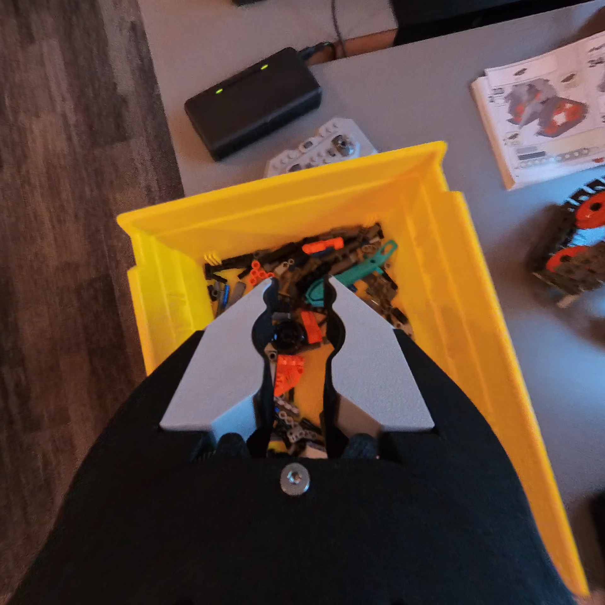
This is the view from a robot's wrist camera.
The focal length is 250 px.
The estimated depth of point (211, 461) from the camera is 53 millimeters.
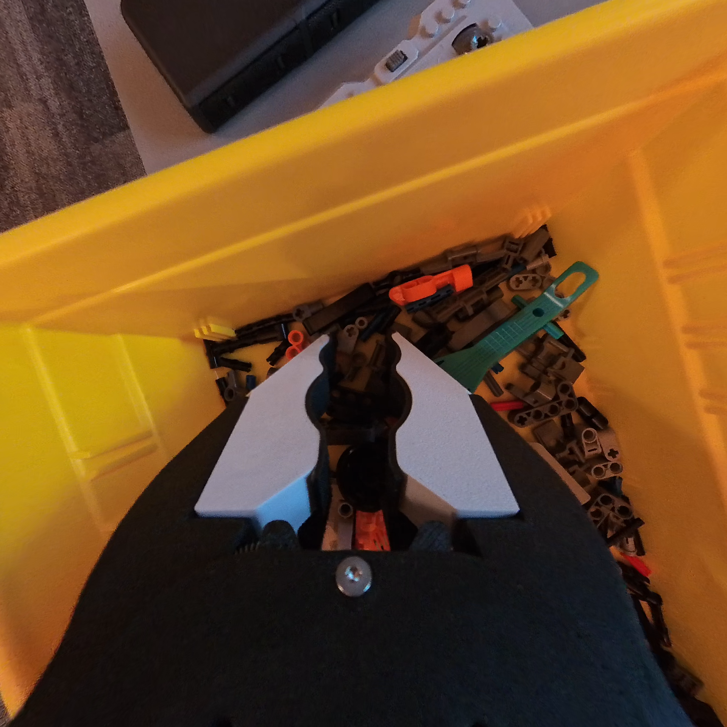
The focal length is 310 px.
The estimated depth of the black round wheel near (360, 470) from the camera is 146 millimeters.
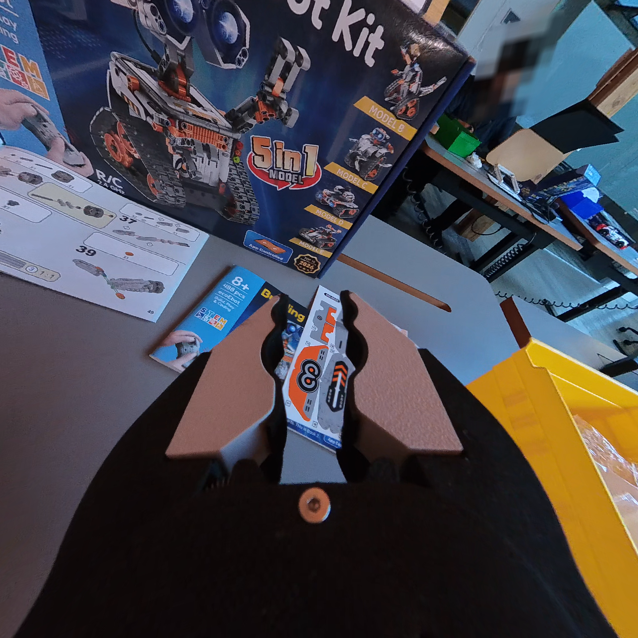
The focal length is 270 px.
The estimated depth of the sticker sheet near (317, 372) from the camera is 253 millimeters.
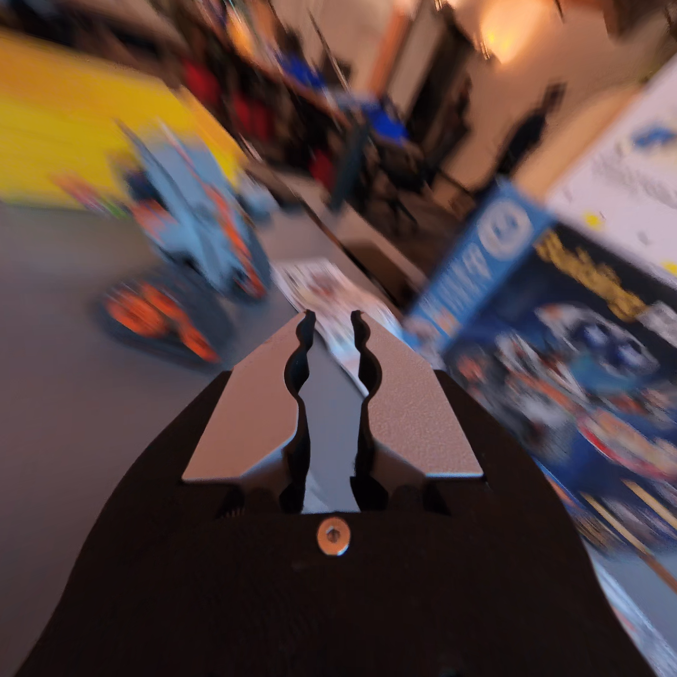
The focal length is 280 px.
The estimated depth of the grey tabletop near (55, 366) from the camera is 227 millimeters.
